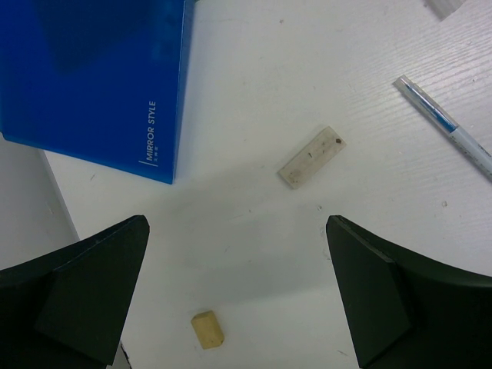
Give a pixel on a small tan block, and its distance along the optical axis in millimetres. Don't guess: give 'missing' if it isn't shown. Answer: (207,330), 291 millimetres
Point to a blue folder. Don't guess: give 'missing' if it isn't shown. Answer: (92,77)
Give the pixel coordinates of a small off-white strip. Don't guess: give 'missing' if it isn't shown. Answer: (311,157)
